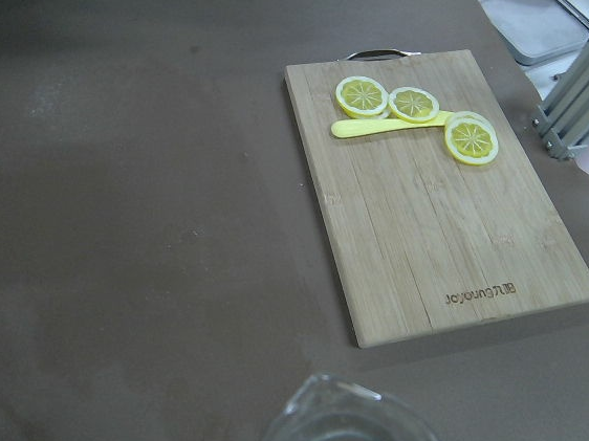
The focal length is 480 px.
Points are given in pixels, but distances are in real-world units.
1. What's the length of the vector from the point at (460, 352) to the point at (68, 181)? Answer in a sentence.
A string stretched from the point at (460, 352) to the point at (68, 181) would measure 403 mm.
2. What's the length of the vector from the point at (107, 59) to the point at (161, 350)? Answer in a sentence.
A string stretched from the point at (107, 59) to the point at (161, 350) would measure 349 mm.
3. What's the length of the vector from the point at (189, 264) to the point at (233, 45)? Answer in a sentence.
A string stretched from the point at (189, 264) to the point at (233, 45) would measure 294 mm.
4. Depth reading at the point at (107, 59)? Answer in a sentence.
The estimated depth of the point at (107, 59) from the camera is 559 mm.
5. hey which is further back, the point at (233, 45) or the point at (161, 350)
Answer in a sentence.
Comparing the point at (233, 45) with the point at (161, 350), the object at greater depth is the point at (233, 45).
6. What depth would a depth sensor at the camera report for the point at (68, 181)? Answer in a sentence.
Judging by eye, the point at (68, 181) is 476 mm from the camera.
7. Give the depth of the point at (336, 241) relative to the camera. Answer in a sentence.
The z-distance from the camera to the point at (336, 241) is 455 mm.
